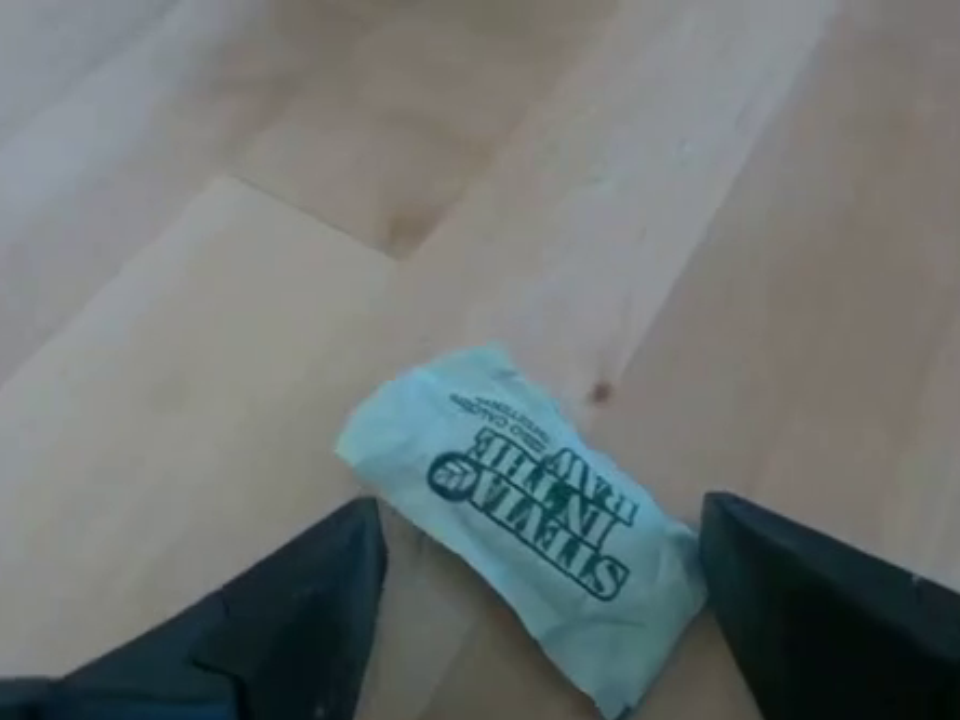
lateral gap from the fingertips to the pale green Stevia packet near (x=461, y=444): left: 1.1 centimetres
